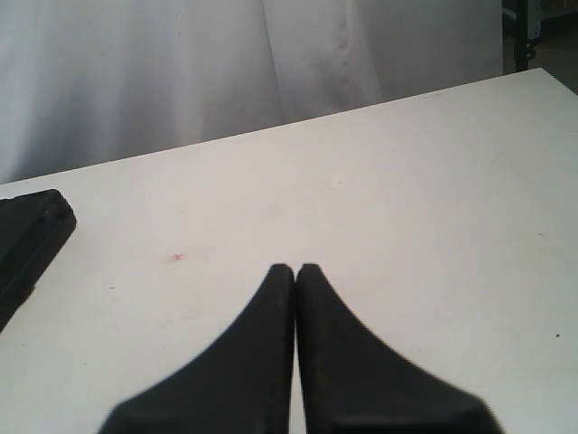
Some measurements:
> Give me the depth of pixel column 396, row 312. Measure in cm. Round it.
34 centimetres
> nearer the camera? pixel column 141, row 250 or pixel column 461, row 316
Pixel column 461, row 316
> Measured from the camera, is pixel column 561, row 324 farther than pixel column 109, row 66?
Nope
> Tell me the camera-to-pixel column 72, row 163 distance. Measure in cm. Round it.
88 centimetres
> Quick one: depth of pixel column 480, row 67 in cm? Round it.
81 centimetres
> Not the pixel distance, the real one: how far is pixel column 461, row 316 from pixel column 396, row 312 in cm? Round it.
5 centimetres
